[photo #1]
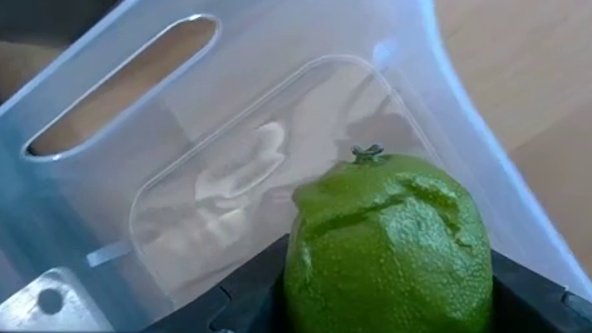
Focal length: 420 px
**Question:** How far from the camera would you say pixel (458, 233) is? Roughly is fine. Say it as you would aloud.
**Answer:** seventy-six millimetres

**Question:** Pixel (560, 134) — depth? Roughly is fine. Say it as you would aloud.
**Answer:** one hundred forty-four millimetres

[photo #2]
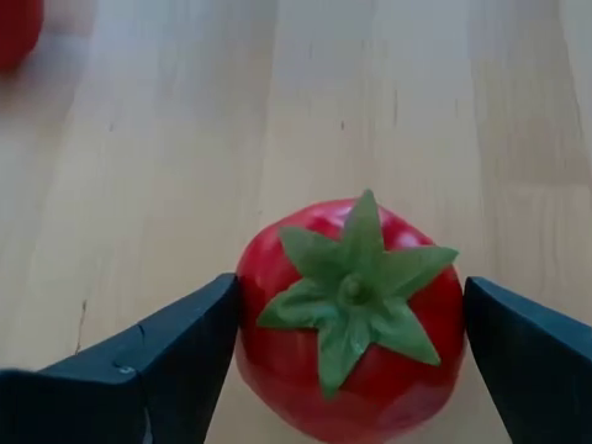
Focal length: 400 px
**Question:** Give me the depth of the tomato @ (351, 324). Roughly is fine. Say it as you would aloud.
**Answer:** ninety-two millimetres

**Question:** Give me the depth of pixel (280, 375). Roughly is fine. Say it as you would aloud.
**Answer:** ninety-five millimetres

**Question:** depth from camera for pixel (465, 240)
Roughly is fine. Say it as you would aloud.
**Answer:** one hundred fifty-two millimetres

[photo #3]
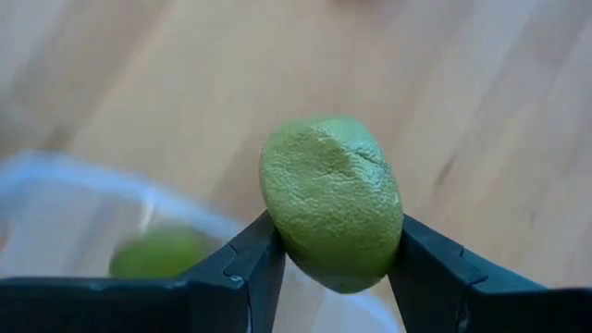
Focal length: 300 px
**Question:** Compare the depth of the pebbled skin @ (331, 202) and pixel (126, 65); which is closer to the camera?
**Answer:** the pebbled skin @ (331, 202)

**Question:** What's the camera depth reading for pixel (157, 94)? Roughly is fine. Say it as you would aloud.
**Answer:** two hundred three millimetres

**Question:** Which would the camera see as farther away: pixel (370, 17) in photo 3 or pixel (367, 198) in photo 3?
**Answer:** pixel (370, 17) in photo 3

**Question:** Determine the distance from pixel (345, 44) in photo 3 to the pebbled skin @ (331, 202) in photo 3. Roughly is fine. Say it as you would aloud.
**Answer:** one hundred seventy-six millimetres

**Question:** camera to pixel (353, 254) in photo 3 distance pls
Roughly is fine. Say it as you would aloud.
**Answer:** eighty-three millimetres

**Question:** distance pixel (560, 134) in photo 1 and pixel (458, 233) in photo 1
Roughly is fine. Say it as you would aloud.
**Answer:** ninety-seven millimetres

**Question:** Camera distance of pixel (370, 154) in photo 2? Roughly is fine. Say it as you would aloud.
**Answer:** one hundred sixty-five millimetres

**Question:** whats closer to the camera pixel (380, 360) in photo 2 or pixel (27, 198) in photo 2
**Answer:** pixel (380, 360) in photo 2

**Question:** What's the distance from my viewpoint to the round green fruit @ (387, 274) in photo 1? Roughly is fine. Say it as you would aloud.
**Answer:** seventy-two millimetres

